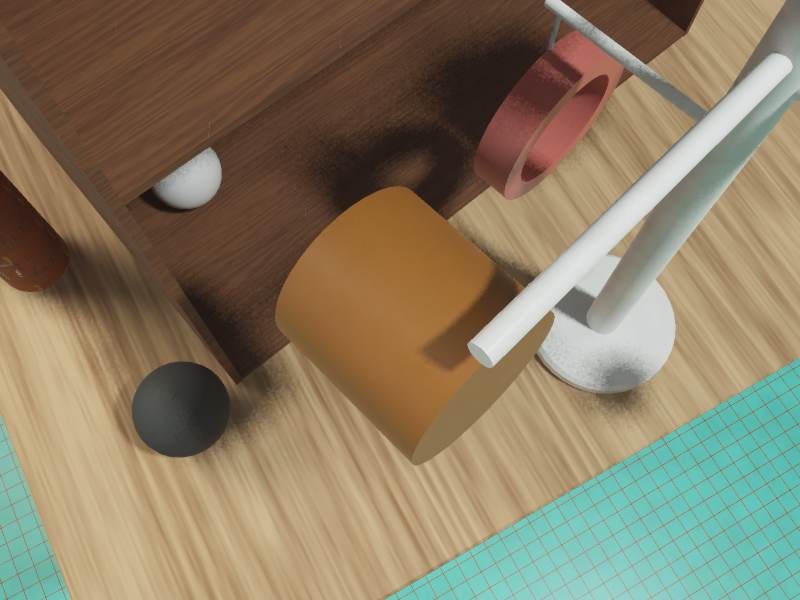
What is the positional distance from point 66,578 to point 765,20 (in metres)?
0.733

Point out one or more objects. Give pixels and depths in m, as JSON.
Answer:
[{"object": "mug", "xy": [403, 320], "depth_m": 0.290}]

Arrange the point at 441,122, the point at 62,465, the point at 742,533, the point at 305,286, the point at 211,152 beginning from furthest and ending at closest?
the point at 742,533 > the point at 441,122 > the point at 211,152 > the point at 62,465 > the point at 305,286

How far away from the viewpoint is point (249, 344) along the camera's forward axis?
615mm

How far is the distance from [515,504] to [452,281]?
0.329 m

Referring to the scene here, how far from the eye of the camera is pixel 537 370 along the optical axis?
0.614 meters

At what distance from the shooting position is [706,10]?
734mm

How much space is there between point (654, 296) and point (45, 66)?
1.470 feet

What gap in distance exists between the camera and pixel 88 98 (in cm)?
35.9

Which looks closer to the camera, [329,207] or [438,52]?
[329,207]

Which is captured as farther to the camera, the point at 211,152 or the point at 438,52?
the point at 438,52

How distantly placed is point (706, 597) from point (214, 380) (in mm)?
1016

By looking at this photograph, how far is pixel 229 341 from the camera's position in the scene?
615 millimetres

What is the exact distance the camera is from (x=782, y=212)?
2.173ft

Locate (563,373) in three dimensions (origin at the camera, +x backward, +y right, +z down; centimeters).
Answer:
(-60.0, 12.1, 5.4)

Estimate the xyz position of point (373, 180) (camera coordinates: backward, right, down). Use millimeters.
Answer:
(-665, -22, -98)

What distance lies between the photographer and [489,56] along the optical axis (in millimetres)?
709

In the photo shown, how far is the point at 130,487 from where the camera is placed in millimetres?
582
